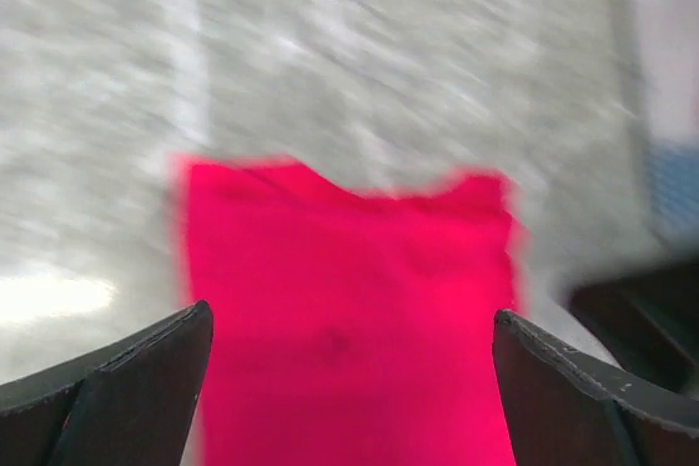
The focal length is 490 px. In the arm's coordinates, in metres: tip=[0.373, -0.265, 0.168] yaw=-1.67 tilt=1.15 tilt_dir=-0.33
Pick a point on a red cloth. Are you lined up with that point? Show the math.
Red cloth: pixel (356, 432)
Spot straight below the gripper: (244, 338)
Gap right in the image ≈ 0.072 m
Gap up in the image ≈ -0.053 m
Image right, in the arm's axes = (cos(yaw), sin(yaw)) = (cos(-1.67), sin(-1.67)) = (-0.099, -0.995)
Image up, in the arm's axes = (-sin(yaw), cos(yaw)) = (0.995, -0.099)
Move = gap right × image right + gap up × image up = 0.072 × (-0.099, -0.995) + (-0.053) × (0.995, -0.099) = (-0.060, -0.066) m
Goal = tip + move = (0.373, -0.265) + (-0.060, -0.066) = (0.313, -0.331) m
Distance to move = √((-0.060)² + (-0.066)²) = 0.089 m
Lined up (within 0.02 m)? 0.089 ≥ 0.02, so no
